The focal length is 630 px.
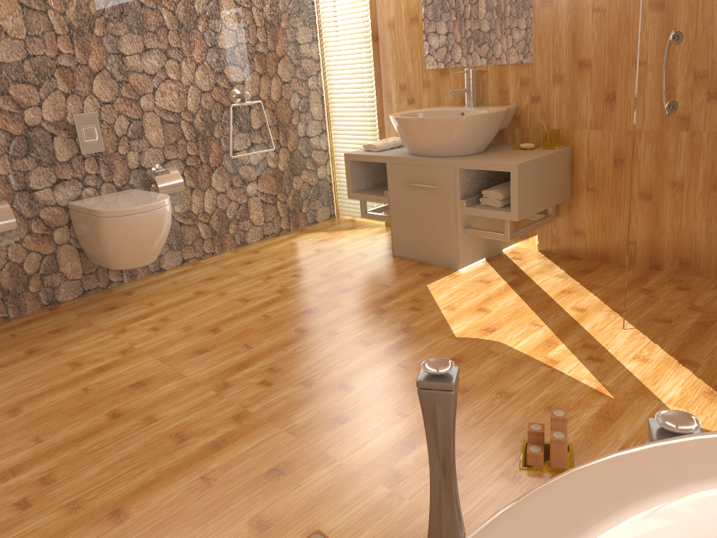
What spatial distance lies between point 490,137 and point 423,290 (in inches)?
33.7

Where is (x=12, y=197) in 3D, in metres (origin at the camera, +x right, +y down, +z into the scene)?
(-1.66, -0.34, 3.02)

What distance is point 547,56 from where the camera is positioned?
3110mm

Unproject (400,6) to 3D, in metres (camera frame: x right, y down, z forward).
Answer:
(0.24, -1.52, 3.66)

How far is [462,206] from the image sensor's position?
123 inches

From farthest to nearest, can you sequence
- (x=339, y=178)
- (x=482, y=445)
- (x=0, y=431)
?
(x=339, y=178) > (x=0, y=431) > (x=482, y=445)

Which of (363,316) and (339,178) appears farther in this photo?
(339,178)

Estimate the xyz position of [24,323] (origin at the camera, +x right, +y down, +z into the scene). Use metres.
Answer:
(-1.62, 0.26, 3.06)

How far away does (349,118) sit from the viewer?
423cm

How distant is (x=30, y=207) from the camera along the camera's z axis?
3.08 meters

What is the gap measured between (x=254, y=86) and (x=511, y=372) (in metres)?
2.52

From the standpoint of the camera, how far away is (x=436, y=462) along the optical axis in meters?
1.34

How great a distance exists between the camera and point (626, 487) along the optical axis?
0.58 m

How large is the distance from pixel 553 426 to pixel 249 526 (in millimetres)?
842

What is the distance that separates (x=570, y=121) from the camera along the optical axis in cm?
312

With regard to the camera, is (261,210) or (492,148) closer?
(492,148)

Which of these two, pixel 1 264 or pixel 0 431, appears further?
pixel 1 264

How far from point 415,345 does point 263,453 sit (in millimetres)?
820

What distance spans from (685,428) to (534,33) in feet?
8.39

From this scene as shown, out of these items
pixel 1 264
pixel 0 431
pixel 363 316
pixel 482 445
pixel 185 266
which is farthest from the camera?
pixel 185 266

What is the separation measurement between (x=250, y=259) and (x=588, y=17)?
7.22 ft

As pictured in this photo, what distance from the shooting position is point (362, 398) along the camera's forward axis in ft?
6.95

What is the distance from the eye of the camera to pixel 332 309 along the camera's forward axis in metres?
2.89
